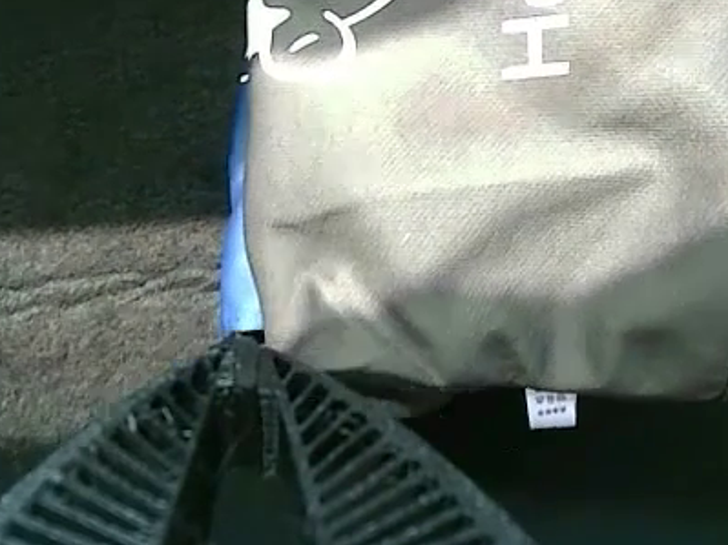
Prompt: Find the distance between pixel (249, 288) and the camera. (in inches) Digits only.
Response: 10.3

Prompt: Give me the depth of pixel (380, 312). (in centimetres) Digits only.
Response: 23.7

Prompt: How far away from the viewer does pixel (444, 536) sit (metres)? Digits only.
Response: 0.094

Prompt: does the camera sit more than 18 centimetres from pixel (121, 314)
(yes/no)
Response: yes

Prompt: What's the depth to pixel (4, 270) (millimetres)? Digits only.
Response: 295

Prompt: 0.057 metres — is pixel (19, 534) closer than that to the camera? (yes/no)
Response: no

